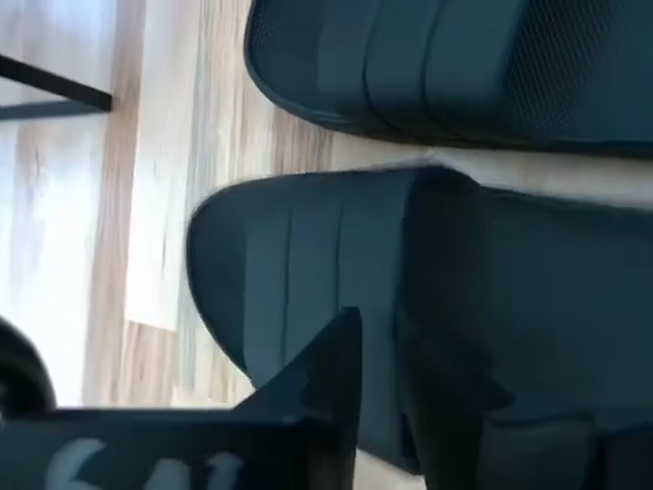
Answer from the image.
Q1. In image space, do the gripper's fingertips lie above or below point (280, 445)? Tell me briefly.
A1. The gripper's fingertips appear above point (280, 445) in the photo.

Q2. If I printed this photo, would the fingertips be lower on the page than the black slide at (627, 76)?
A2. Yes.

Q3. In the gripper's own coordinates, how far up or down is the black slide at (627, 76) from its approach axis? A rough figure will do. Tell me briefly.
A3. Shift 6 centimetres up.

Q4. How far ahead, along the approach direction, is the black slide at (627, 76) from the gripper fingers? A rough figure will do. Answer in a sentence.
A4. Depth-wise, along the approach, the black slide at (627, 76) lies in front of the fingers by 3 centimetres.

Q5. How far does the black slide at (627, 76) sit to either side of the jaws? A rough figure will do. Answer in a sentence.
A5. The left-right offset of the black slide at (627, 76) with respect to the end effector is 7 centimetres right.

